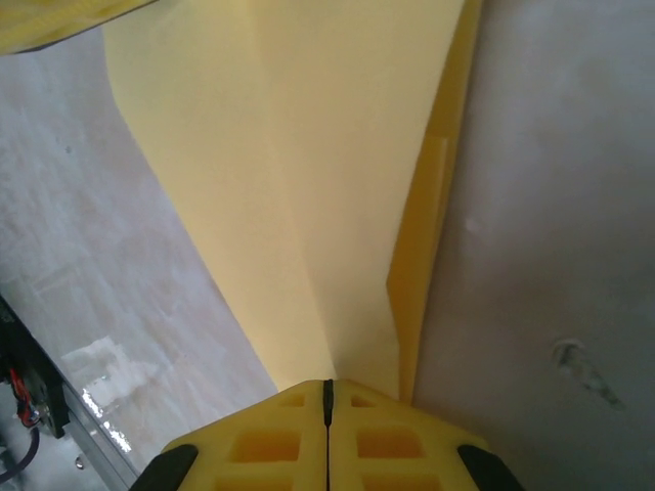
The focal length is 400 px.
200 millimetres: is the spot at pixel (203, 242) farther than that from the camera?
(1) No
(2) Yes
=> (1) No
Which is the far one, the spot at pixel (89, 474) or the yellow paper sheet at pixel (308, 153)?
(1) the spot at pixel (89, 474)
(2) the yellow paper sheet at pixel (308, 153)
=> (1) the spot at pixel (89, 474)
Of the metal frame rail at pixel (97, 439) and the spot at pixel (296, 280), which has the smaller depth?
(1) the metal frame rail at pixel (97, 439)
(2) the spot at pixel (296, 280)
=> (2) the spot at pixel (296, 280)
What's the distance from my viewpoint to the spot at pixel (47, 199)?
(1) 303 millimetres
(2) 190 millimetres
=> (2) 190 millimetres
What depth does the camera see the spot at pixel (24, 313) at?
(1) 519 millimetres
(2) 296 millimetres
=> (2) 296 millimetres
